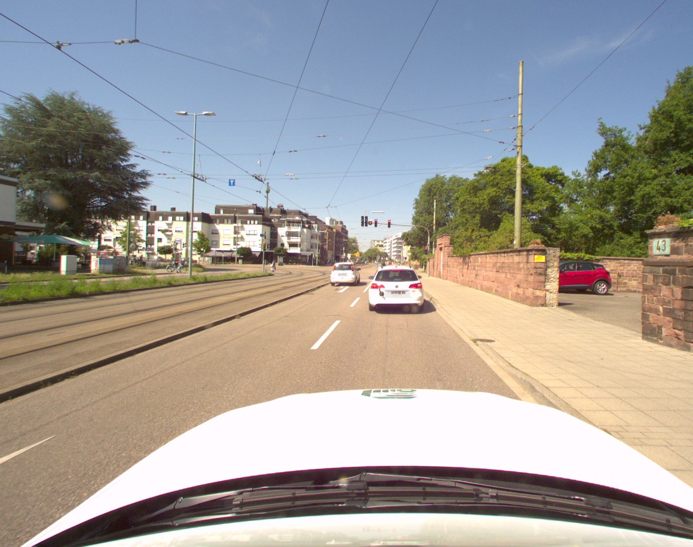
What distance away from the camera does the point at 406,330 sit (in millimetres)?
7614

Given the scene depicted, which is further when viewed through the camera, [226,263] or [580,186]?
[226,263]

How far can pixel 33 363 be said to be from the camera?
18.1 feet

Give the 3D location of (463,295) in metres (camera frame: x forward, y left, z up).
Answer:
(14.17, -5.19, -0.94)

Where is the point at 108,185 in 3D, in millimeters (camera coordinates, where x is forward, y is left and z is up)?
(38835, 24990, 9313)

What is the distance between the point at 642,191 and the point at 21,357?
105 feet

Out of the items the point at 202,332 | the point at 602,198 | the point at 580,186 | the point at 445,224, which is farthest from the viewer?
the point at 445,224

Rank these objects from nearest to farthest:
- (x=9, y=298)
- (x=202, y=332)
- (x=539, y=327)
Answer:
(x=539, y=327), (x=202, y=332), (x=9, y=298)

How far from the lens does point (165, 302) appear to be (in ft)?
41.5

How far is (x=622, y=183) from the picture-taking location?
23.4 meters

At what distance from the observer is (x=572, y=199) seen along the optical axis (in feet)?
102

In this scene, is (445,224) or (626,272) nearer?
(626,272)

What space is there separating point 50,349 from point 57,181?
41.7m

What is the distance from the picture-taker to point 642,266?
5.85 metres

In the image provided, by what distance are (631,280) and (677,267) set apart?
1.02 m

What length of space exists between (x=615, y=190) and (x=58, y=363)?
1268 inches

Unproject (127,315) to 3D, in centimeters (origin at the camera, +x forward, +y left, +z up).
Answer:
(1004, 591, -111)

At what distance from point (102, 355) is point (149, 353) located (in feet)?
2.17

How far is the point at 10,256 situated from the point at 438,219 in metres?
44.2

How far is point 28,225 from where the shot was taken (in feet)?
104

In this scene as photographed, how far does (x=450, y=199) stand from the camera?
43759 millimetres

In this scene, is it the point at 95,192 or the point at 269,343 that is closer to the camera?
the point at 269,343

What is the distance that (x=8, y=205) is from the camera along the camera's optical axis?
1103 inches
